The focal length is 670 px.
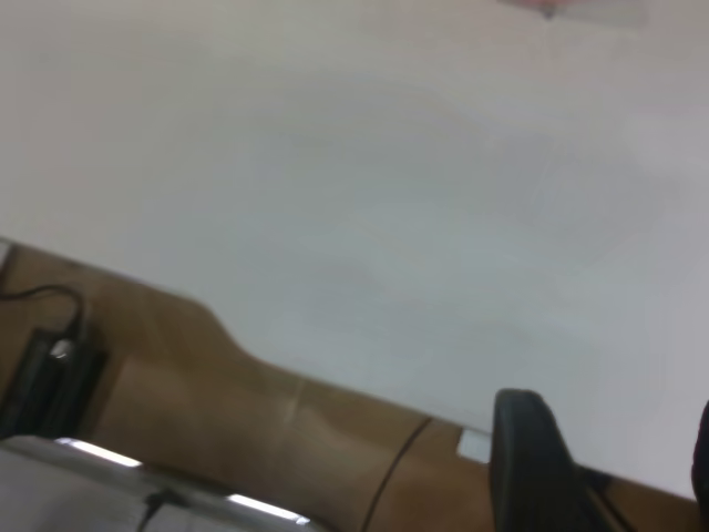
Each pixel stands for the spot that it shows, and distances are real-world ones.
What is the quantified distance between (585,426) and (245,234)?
239 mm

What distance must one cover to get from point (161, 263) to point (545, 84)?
281 mm

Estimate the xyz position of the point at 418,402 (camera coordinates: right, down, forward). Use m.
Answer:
(0.042, 0.079, 0.406)

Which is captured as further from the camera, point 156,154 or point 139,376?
point 139,376

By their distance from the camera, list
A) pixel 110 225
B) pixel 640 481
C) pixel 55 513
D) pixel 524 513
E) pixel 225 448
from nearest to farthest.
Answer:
pixel 524 513, pixel 640 481, pixel 110 225, pixel 55 513, pixel 225 448

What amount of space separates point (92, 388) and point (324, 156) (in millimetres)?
999

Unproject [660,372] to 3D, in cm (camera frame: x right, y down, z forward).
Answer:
(18.7, 6.1, 40.9)

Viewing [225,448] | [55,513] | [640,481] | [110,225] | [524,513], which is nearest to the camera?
[524,513]

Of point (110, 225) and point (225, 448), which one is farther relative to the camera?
point (225, 448)

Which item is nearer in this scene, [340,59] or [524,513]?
[524,513]

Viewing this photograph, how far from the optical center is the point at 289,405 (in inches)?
49.56

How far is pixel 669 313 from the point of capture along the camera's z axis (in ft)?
1.370

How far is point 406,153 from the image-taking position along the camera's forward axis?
448mm

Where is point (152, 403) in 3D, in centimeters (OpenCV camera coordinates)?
(-36.7, 24.8, 126.8)

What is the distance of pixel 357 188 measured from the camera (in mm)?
442

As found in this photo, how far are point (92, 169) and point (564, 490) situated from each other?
16.57 inches

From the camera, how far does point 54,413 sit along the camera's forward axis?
49.61 inches

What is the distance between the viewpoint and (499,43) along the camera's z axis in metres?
0.466

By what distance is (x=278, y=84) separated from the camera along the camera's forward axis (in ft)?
1.517

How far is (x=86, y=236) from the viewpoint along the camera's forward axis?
1.435ft

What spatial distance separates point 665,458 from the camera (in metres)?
0.396

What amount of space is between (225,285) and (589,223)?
0.772ft

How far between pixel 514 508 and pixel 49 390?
1.333 metres
